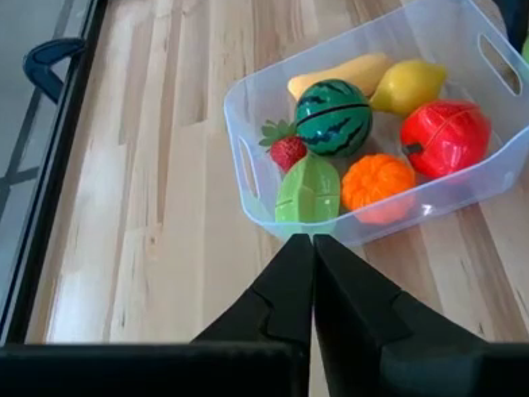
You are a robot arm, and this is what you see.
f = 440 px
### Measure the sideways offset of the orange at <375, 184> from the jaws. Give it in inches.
2.3 in right

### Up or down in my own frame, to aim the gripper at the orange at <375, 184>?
down

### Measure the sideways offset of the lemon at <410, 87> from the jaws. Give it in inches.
3.6 in right

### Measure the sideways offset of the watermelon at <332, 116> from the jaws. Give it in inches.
1.2 in right

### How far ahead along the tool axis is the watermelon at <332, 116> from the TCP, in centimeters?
~23.3 cm

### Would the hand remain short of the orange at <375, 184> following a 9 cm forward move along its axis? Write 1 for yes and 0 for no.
1

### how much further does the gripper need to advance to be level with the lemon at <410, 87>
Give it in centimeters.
~24.8 cm

